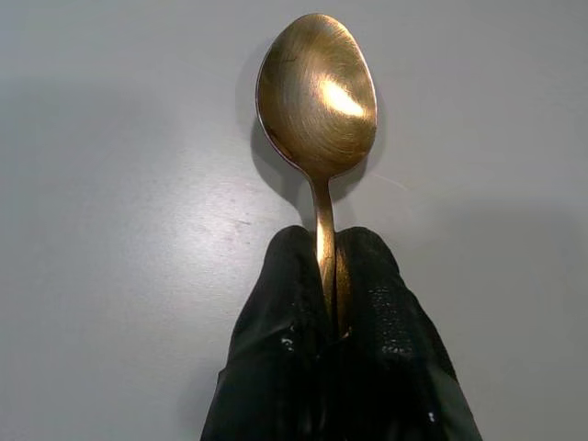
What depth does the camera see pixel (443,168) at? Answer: Approx. 13.0 centimetres
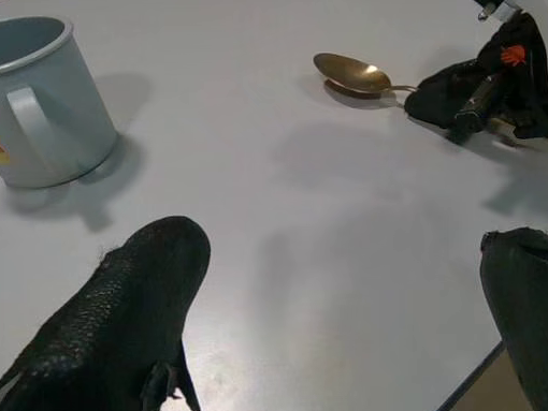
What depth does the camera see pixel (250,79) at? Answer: Approx. 36.0 centimetres
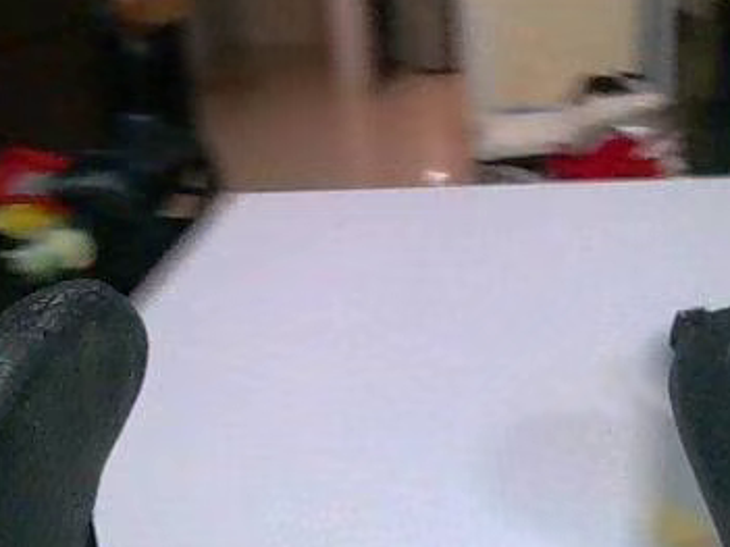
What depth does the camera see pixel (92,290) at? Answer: Approx. 9.1 centimetres
